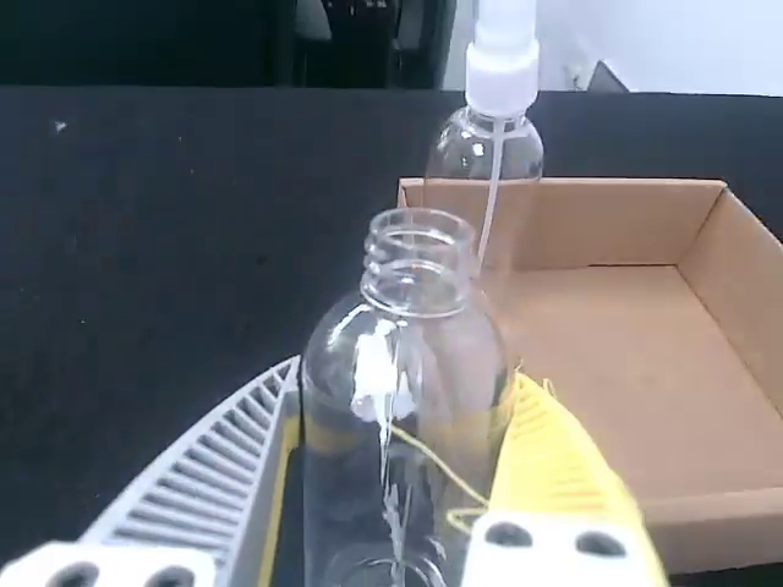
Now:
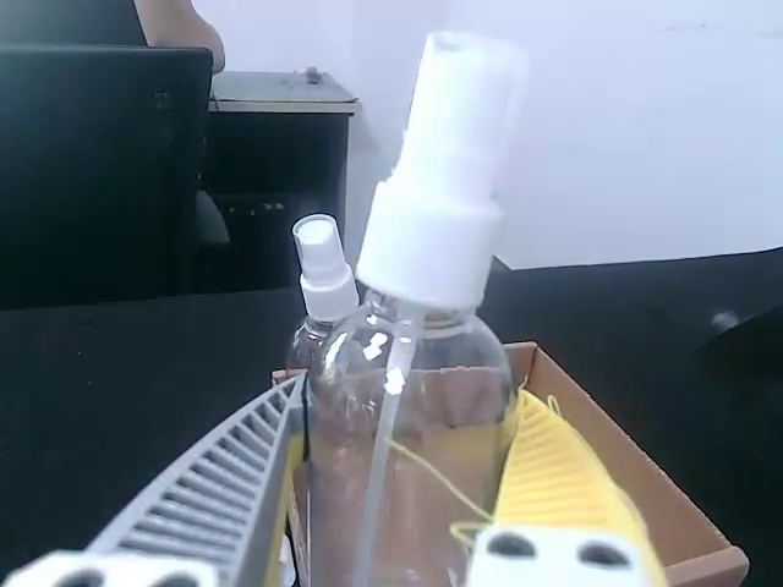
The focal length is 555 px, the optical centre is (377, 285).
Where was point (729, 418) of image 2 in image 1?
out of view
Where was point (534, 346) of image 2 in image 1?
[721, 186]
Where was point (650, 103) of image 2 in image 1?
out of view
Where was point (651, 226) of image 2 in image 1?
out of view
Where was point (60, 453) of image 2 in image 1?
[167, 252]
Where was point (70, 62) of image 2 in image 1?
out of view
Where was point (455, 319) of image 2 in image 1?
moved
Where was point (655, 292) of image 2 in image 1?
out of view
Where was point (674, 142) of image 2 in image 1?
out of view
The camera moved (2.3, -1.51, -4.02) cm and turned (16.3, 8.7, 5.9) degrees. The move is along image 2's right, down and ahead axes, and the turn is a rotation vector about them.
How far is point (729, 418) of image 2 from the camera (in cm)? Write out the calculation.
In image 1: out of view, so can't triangulate
Depth by eye ≈ 35.6 cm
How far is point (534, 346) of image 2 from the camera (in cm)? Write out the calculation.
In image 1: (721, 186)
Lens distortion: small
Corrected for the turn = (721, 186) rotated by (-16.3, -8.7, -5.9) degrees = (606, 319)
Shift in x = 606 - 534 = 72 px
Pixels from centre = 606 - 377 = 229 px
Depth = (focal length * move right - pixels from centre * move ahead) / shift = (555 * 2.3 - 229 * (-4.02)) / 72 = (1276.5 - (-920.58)) / 72 = 2197.08 / 72 = 30.5 cm
